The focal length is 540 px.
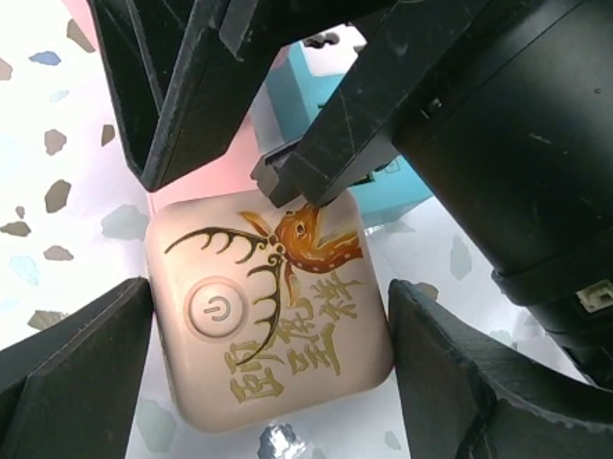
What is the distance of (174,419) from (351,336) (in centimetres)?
10.1

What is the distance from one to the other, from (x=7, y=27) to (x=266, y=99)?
113 millimetres

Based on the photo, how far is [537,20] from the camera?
0.075m

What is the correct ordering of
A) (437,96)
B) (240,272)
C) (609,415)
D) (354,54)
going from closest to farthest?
1. (609,415)
2. (437,96)
3. (240,272)
4. (354,54)

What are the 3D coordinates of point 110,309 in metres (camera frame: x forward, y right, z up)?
(0.119, -0.043, -0.018)

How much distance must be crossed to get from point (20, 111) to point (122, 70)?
0.378 ft

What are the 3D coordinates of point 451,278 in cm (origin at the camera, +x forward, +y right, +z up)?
(25.2, 6.7, -2.2)

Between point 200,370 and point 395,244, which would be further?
point 395,244

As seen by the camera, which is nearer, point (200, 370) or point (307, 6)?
point (307, 6)

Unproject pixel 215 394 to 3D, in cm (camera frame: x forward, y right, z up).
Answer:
(12.2, -2.0, -3.7)

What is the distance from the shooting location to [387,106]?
8.1cm

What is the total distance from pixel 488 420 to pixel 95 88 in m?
0.205

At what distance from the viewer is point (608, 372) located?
0.291 feet

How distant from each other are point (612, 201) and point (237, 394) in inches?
3.37

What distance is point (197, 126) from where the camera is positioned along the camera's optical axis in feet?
0.329

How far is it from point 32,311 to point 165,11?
0.135 meters

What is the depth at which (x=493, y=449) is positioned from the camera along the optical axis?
0.241ft

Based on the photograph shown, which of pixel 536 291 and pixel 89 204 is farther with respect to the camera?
pixel 89 204

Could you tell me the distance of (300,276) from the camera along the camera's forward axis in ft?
0.429

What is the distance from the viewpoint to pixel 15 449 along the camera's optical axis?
77 millimetres

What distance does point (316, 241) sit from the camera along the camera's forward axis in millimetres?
133

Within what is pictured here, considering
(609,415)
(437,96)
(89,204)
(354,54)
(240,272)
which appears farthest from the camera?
(354,54)

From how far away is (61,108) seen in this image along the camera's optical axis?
216 mm
